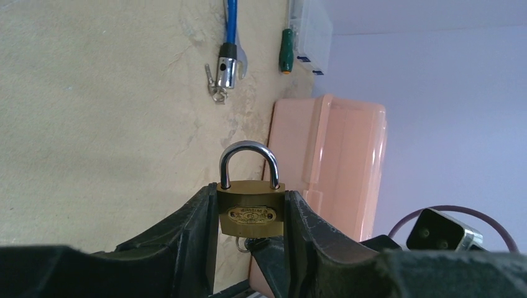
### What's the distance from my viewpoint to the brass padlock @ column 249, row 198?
about 13.0 cm

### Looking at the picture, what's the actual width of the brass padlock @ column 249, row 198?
about 3.4 cm

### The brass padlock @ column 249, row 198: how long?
about 4.8 cm

